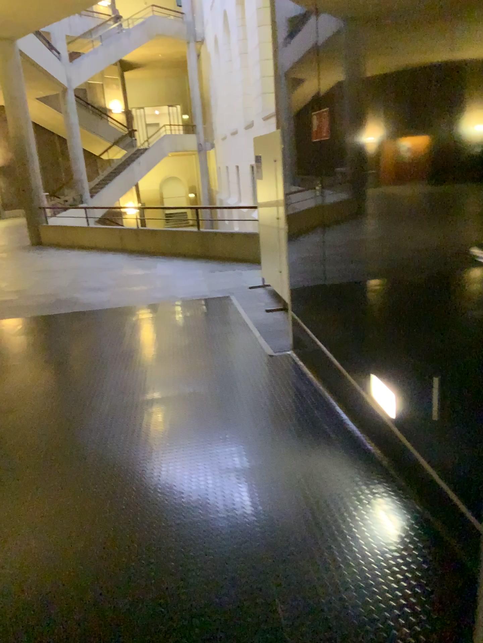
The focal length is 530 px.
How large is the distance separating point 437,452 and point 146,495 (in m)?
1.24

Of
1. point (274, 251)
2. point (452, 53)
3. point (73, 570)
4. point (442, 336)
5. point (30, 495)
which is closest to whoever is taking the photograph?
point (452, 53)

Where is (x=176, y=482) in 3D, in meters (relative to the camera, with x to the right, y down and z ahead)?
(-0.29, 0.76, 2.42)

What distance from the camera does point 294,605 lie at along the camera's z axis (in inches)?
64.4

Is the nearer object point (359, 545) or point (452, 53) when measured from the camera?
point (452, 53)

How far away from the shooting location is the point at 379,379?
2.40 m

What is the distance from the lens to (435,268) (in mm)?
1749

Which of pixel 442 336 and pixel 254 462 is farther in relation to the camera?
pixel 254 462

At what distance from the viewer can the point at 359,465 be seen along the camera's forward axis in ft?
8.07

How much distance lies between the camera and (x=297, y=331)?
405 cm

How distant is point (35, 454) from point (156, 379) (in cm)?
115

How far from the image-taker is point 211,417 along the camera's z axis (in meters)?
3.13

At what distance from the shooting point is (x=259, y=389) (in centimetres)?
352

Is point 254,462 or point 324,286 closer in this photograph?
point 254,462

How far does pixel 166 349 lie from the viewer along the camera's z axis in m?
4.45

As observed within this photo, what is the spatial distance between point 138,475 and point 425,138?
1.88 m

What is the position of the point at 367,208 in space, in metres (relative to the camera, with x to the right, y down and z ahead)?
(0.56, -0.47, 2.37)

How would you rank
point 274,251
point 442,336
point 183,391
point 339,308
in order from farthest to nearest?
point 274,251, point 183,391, point 339,308, point 442,336

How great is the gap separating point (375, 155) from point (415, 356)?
84 cm

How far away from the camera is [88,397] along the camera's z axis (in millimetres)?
3516

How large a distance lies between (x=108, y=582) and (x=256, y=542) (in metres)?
0.53

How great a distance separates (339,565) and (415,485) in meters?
0.51

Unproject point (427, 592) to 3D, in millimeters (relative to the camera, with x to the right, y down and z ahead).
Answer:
(578, 861, 1646)
